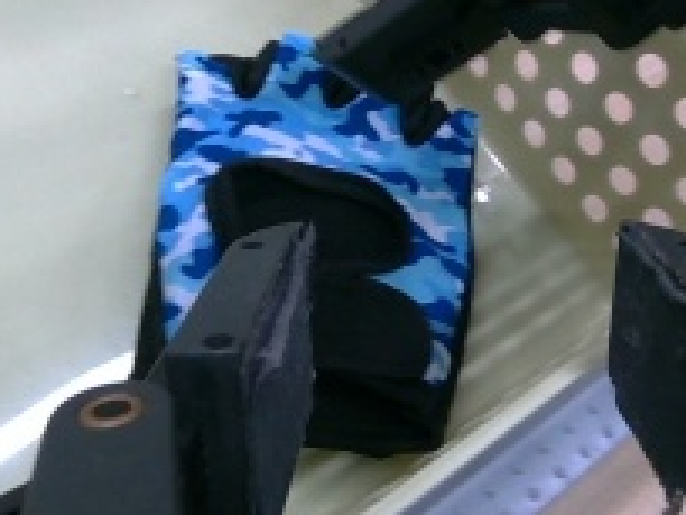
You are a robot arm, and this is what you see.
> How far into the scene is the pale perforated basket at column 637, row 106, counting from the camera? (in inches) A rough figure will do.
That's 7 in.
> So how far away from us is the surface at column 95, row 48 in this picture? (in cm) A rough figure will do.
Around 23 cm.
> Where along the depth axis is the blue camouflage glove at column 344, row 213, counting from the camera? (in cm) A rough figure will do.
Its depth is about 19 cm.
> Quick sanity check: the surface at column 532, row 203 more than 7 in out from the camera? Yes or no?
Yes.
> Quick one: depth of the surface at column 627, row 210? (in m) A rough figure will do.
It's roughly 0.20 m from the lens.
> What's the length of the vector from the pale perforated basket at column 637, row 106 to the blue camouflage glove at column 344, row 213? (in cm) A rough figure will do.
That's roughly 8 cm.
